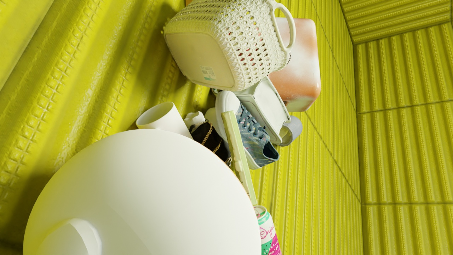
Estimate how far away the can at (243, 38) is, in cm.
88.9
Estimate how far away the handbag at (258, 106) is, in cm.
83.0
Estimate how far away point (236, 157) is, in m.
0.585
